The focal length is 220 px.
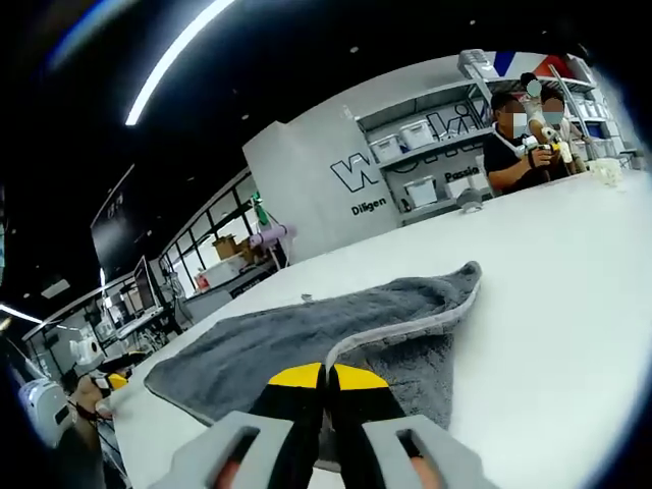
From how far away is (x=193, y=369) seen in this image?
1.018 ft

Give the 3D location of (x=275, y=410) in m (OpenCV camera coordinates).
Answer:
(-0.020, 0.056, 0.065)

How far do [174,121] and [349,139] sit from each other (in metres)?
2.411

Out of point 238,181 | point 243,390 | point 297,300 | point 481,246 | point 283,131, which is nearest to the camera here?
point 243,390

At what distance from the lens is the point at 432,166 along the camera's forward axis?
249.0cm

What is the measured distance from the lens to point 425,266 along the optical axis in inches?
15.37

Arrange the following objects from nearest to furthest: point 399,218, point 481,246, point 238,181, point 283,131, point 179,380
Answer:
1. point 179,380
2. point 481,246
3. point 399,218
4. point 283,131
5. point 238,181

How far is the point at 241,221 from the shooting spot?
4.151 m

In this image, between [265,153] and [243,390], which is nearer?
[243,390]

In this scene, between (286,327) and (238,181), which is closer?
(286,327)

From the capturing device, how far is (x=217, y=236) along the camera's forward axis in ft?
14.594

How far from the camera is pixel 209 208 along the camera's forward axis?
14.155ft

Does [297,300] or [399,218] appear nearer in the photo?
[297,300]

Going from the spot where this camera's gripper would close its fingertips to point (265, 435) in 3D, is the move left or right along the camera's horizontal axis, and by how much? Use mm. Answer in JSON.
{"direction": "left", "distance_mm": 31}

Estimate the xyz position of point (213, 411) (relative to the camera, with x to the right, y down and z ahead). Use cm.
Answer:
(-14.2, 18.3, 18.7)

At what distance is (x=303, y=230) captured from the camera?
3198 millimetres

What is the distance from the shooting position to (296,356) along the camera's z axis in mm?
264

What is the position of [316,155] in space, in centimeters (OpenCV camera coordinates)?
(-18.5, -159.7, 290.8)

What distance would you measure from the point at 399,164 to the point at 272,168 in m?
1.895

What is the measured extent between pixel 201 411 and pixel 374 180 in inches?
119.77

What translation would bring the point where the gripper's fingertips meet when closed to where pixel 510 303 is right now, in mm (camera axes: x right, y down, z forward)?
(187, -11, 39)

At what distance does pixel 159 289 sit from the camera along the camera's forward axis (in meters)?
0.819

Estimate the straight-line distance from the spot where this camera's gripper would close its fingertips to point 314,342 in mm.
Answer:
168

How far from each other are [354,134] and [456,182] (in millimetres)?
1600

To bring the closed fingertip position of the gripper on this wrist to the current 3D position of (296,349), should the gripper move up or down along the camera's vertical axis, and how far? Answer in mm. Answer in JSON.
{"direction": "down", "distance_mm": 68}

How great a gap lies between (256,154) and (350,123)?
156.9 cm

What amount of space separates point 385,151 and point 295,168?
141.0 centimetres
